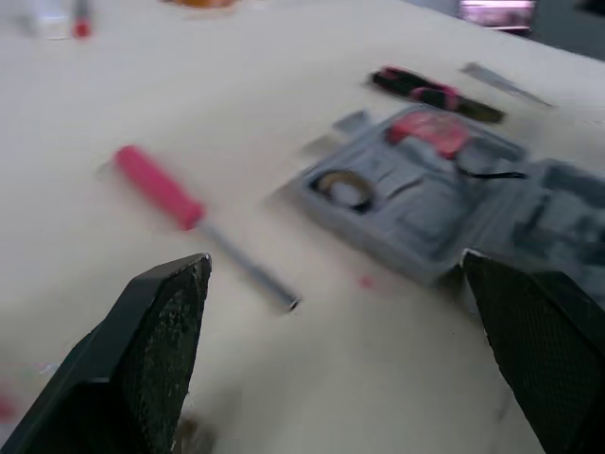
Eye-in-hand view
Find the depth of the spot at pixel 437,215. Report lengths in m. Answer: I'd say 0.256 meters.
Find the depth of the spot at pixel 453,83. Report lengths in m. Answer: I'd say 0.456 meters.
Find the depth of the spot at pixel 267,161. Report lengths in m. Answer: I'd say 0.281 meters.
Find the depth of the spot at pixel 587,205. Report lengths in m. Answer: I'd say 0.289 meters.
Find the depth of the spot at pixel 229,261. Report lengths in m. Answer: I'd say 0.208 meters.
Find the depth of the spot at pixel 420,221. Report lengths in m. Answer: I'd say 0.248 meters.
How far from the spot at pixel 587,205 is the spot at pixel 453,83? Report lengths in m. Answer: Around 0.234 meters.
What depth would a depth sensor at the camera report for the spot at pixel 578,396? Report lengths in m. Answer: Depth: 0.062 meters.
